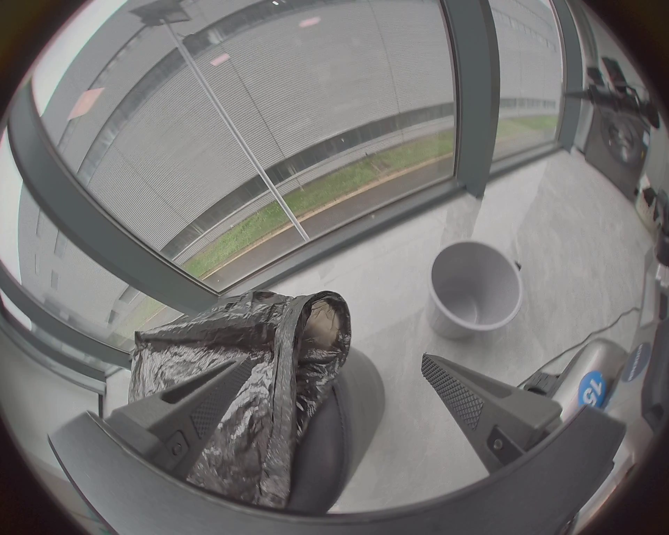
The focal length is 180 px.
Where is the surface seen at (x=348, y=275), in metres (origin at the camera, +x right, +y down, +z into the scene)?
(0.059, 0.029, 0.734)

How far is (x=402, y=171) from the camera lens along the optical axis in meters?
0.69

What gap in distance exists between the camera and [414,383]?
45.3 centimetres

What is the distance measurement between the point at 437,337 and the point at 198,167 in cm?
93.3

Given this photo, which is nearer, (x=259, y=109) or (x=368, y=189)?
(x=259, y=109)

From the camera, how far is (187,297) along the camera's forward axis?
674 millimetres

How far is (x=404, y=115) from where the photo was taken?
0.51 m

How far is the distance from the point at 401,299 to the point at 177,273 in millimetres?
948

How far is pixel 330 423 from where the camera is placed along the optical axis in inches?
4.97

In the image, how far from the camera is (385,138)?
0.57 meters

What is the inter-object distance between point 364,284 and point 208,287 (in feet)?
2.52

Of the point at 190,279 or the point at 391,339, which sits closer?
the point at 391,339

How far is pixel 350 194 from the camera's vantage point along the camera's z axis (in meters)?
0.71

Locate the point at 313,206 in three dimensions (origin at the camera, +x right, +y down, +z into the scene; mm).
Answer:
(-84, -250, 699)

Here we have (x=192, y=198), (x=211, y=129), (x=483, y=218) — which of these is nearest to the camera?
(x=211, y=129)

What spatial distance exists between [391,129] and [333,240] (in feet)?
1.67

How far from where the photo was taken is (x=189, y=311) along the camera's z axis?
670 mm

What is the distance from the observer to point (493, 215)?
2.117ft

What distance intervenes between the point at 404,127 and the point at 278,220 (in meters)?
0.61

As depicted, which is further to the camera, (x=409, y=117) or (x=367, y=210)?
(x=367, y=210)

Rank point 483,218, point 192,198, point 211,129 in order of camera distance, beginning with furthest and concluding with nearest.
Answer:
point 483,218
point 192,198
point 211,129

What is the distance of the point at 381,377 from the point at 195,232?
84.7 cm

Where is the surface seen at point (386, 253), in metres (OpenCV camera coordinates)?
(0.216, -0.064, 0.734)
